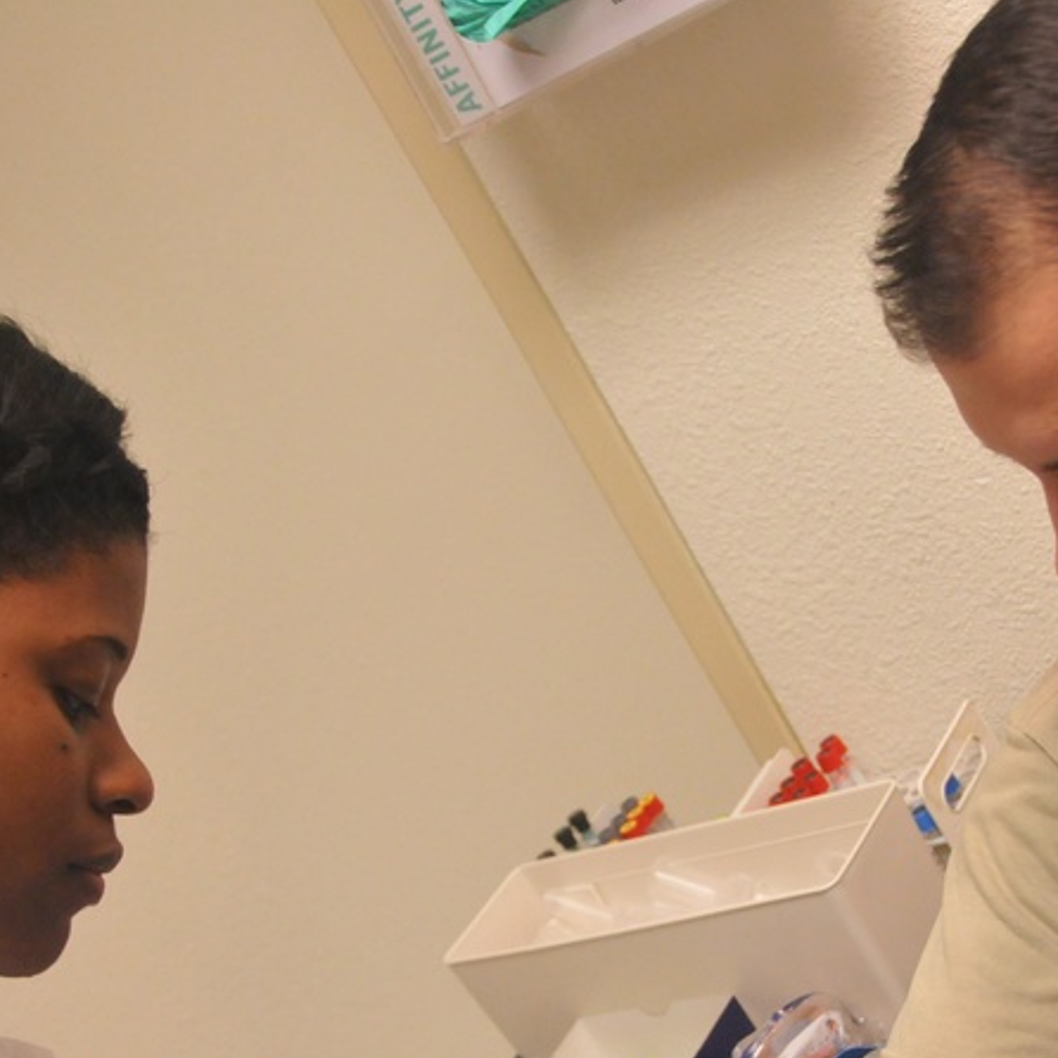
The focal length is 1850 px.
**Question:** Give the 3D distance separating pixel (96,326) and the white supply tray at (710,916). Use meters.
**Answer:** around 0.64m

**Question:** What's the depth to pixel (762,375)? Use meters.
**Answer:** around 1.46m

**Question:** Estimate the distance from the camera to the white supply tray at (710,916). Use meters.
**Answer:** around 1.14m

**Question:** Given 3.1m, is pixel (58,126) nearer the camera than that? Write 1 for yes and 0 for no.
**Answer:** 1

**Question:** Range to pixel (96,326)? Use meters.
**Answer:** around 1.36m

